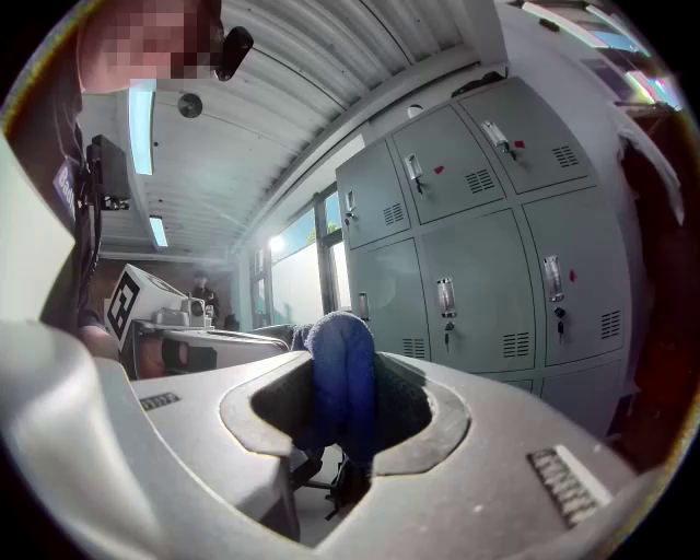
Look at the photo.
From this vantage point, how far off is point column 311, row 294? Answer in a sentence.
Point column 311, row 294 appears at a camera distance of 2.11 m.
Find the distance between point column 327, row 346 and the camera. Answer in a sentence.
The range from the camera to point column 327, row 346 is 0.09 m.
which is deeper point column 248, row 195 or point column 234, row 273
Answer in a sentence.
Seen from the camera, of point column 248, row 195 and point column 234, row 273 the further one is point column 234, row 273.
